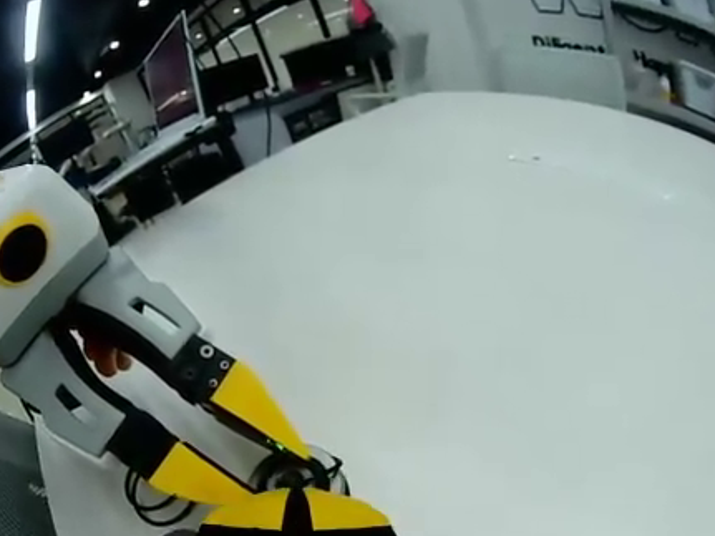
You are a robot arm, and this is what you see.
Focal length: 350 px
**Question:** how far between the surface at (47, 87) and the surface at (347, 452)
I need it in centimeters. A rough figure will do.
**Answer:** 548 centimeters.

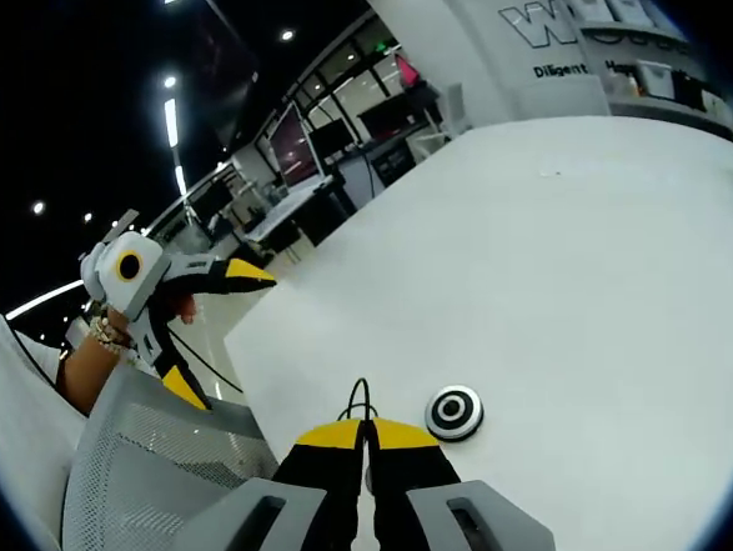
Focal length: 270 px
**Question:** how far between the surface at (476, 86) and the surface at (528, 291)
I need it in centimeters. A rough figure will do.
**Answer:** 214 centimeters.

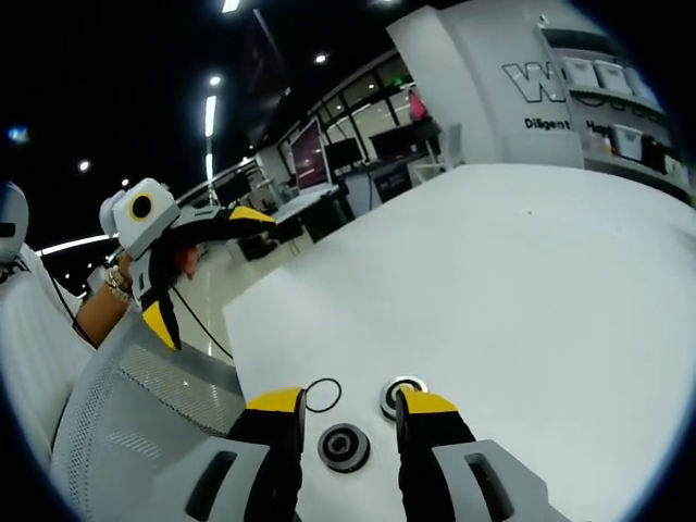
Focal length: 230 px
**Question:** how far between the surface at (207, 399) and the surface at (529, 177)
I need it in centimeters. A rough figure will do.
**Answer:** 99 centimeters.

